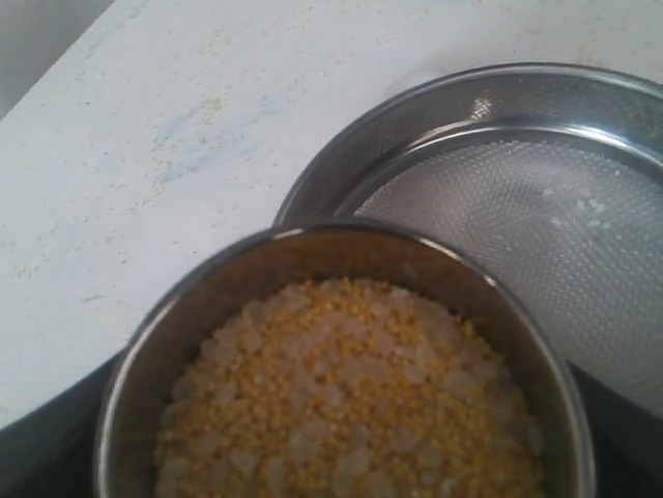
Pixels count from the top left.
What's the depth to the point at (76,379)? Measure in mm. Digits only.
299

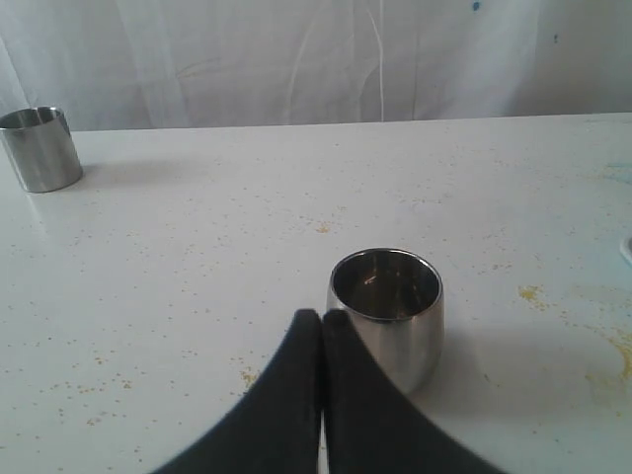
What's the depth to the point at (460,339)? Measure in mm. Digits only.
345

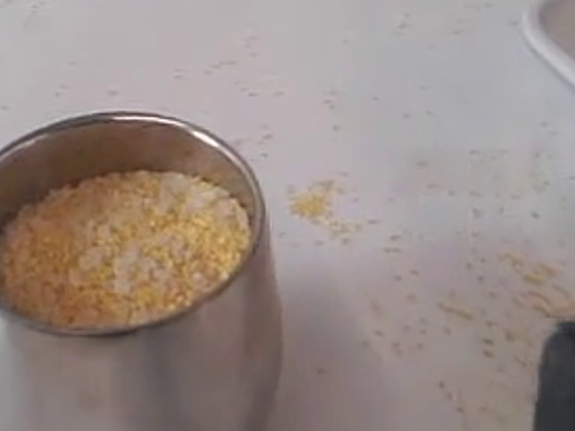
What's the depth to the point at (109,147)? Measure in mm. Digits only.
240

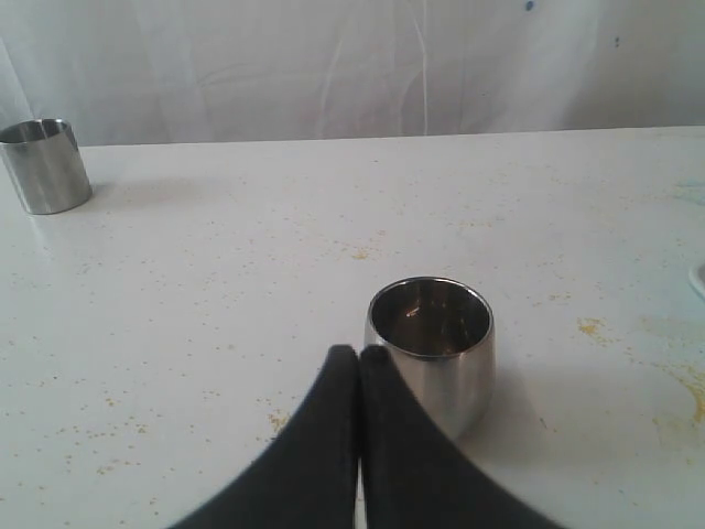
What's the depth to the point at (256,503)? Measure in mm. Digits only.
64

